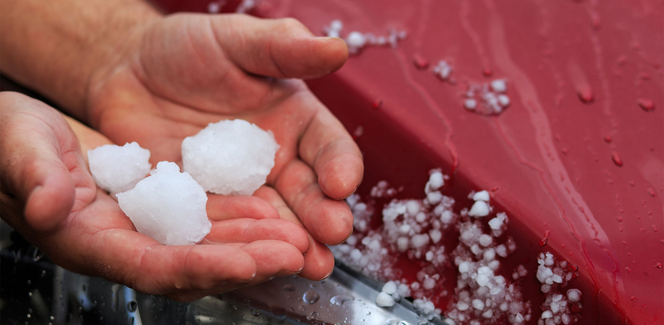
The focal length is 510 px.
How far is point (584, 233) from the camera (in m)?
0.269
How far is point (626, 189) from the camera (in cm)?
28.2
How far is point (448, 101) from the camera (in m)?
0.326
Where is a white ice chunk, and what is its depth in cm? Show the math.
Pixel: (230, 157)
Endpoints: (182, 159), (274, 155)
Size in the image = sqrt((274 - 182)**2 + (159 - 155)**2) = 92 px
Real size ~ 4.8 cm
Depth = focal length * real size / size in the image = 510 * 4.8 / 92 = 26.6 cm
